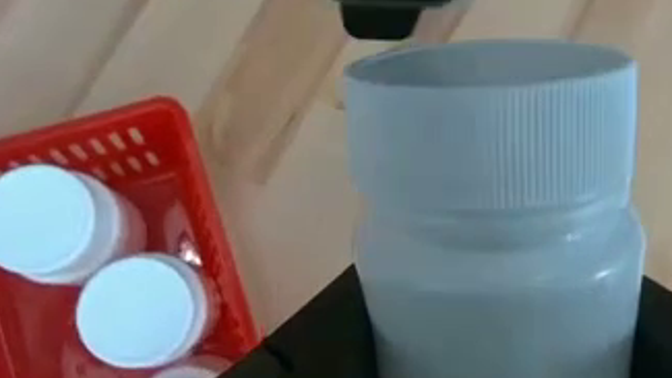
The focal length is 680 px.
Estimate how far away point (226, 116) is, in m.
0.304
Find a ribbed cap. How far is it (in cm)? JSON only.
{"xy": [491, 122], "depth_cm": 7.0}
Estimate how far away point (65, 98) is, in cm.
29.0
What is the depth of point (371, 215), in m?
0.079
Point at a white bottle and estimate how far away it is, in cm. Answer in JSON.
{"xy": [58, 224], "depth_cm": 21.4}
